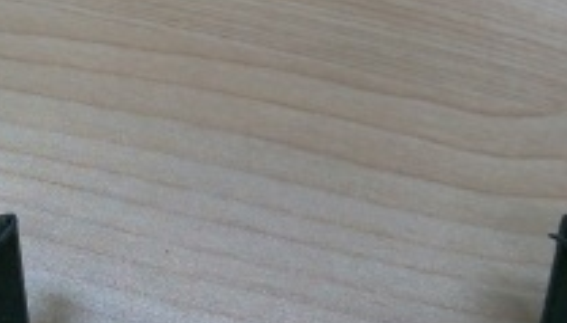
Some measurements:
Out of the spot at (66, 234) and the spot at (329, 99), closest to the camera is the spot at (66, 234).
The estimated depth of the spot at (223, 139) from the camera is 4.6 inches.
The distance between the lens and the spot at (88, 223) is 4.2 inches.
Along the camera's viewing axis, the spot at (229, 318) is 3.9 inches out.
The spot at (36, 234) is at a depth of 4.1 inches.
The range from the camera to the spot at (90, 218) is 4.2 inches.
